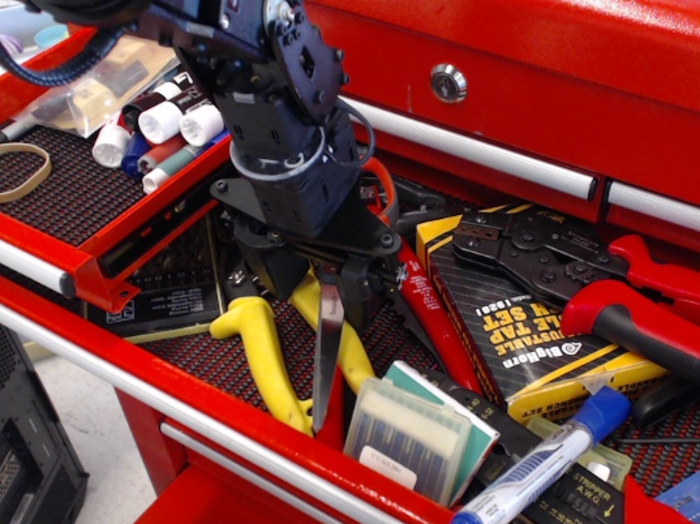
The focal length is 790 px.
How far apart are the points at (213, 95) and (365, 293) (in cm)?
10.9
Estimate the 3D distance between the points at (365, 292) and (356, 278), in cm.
1.0
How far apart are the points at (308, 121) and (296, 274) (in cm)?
12.3
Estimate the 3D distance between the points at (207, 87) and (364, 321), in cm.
13.2
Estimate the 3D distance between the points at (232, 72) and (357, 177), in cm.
8.2
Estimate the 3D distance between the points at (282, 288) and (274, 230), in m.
0.06
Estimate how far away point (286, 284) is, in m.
0.41
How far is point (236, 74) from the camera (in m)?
0.30
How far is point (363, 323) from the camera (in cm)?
38.5
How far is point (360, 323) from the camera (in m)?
0.39
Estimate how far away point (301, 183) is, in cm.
32.6
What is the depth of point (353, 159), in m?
0.36
